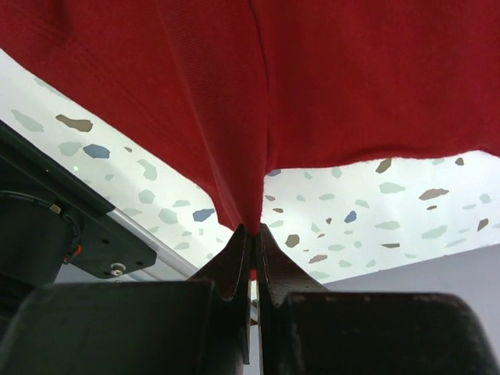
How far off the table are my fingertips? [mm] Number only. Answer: 64
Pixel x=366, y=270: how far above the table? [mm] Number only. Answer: 0
